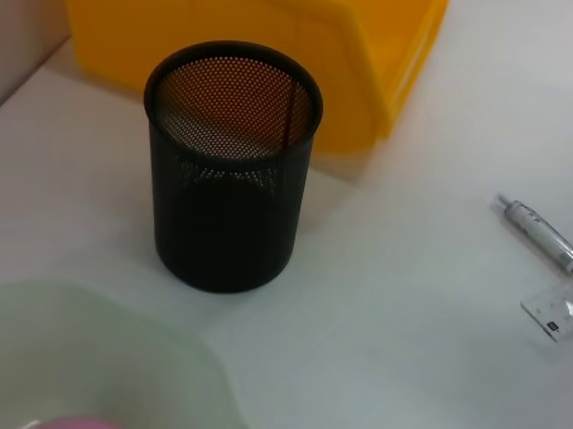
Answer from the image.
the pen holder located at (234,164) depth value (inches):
13
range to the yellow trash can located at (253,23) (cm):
41
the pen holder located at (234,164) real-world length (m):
0.13
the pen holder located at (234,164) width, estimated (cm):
8
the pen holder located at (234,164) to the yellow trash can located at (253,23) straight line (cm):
12
